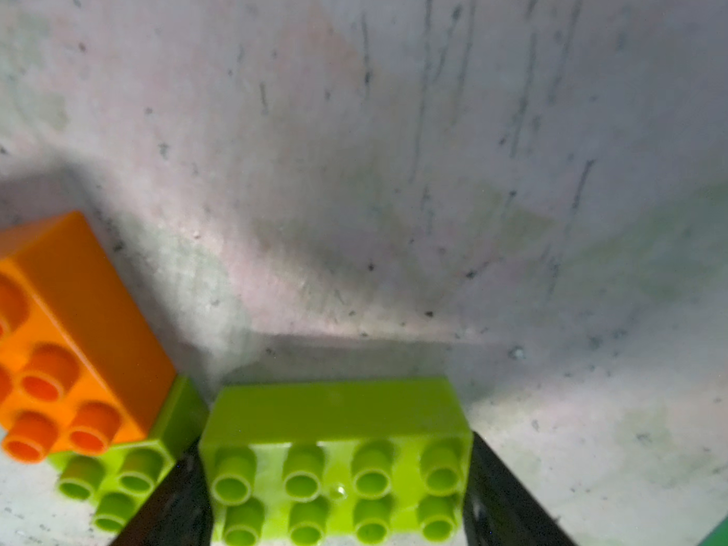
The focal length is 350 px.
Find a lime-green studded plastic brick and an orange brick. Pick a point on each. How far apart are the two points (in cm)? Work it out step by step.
Lime-green studded plastic brick: at (342, 459), depth ≈ 7.7 cm
Orange brick: at (15, 306), depth ≈ 6.2 cm
Gap across the image ≈ 6.8 cm
Depth gap = 7.7 - 6.2 = 1.5 cm
Straight-line distance = √(gap across the image² + depth gap²) = √(6.8² + 1.5²) = 7.0 cm
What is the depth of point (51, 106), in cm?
6.8
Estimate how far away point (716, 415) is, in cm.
10.4
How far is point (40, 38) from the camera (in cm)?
6.3
